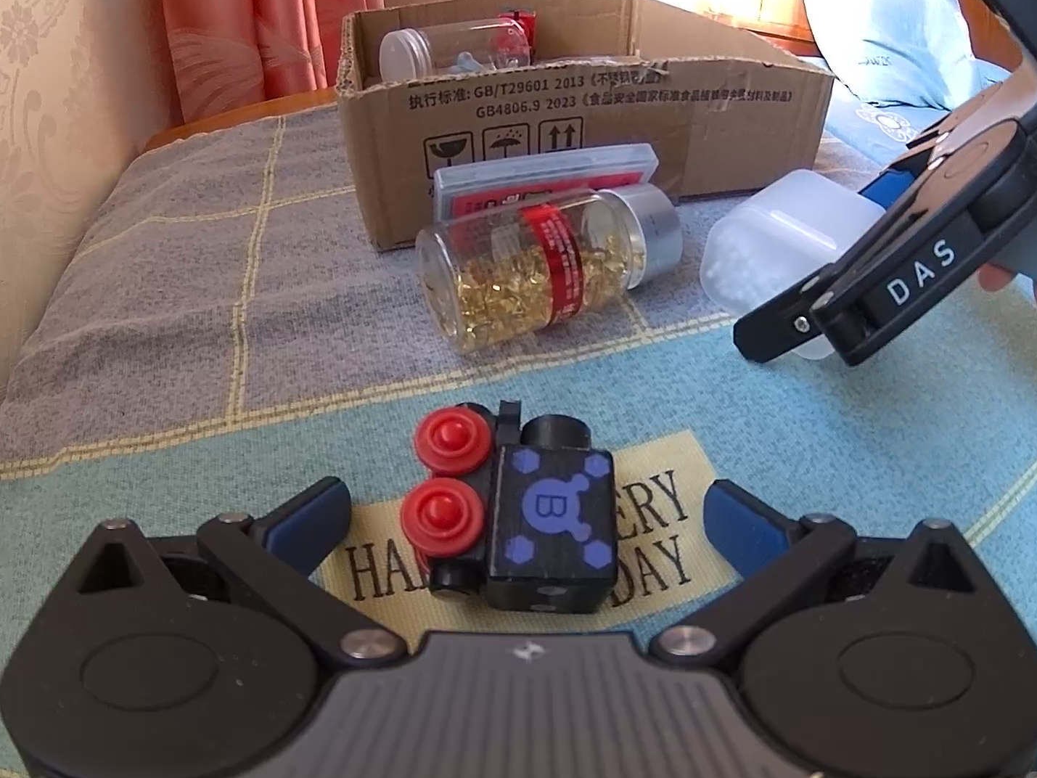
Carrying the red label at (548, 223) to the cardboard box at (729, 112) means a horizontal move to the right in the frame.
For the container at (503, 273) versus the cardboard box at (729, 112) in the camera frame, the vertical direction is down.
Horizontally in the image, the container at (503, 273) is, relative to the cardboard box at (729, 112), to the left.
